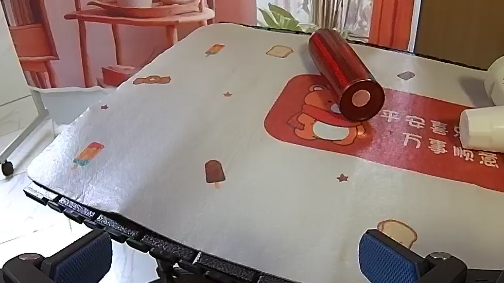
Input: In this picture, how far from the camera is the table at (x=240, y=268)?
Output: Approximately 316 mm.
Input: 30 mm of clearance, enough for the red cup at (x=344, y=74)? Reply YES or NO.
Output: NO.
Input: What is the true 3D distance from the table at (x=240, y=268) to the red cup at (x=344, y=74)?
Output: Approximately 281 mm.
Input: Looking at this photo, what's the depth of the red cup at (x=344, y=74)?
Output: Approximately 470 mm.
